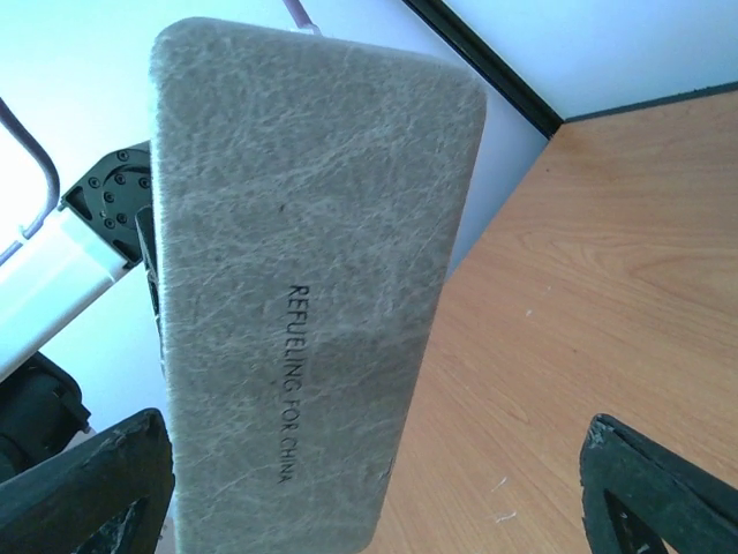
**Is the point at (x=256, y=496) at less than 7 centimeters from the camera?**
No.

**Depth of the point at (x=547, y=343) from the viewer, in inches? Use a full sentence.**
The distance from the camera to the point at (x=547, y=343) is 17 inches.

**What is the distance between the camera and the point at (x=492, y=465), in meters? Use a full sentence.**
The point at (x=492, y=465) has a depth from the camera of 0.41 meters.

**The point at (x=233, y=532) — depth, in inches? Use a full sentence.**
The range from the camera to the point at (x=233, y=532) is 5 inches.

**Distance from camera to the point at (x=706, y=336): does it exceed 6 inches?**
Yes.

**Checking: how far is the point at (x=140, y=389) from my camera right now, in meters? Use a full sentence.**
The z-distance from the camera to the point at (x=140, y=389) is 0.72 meters.

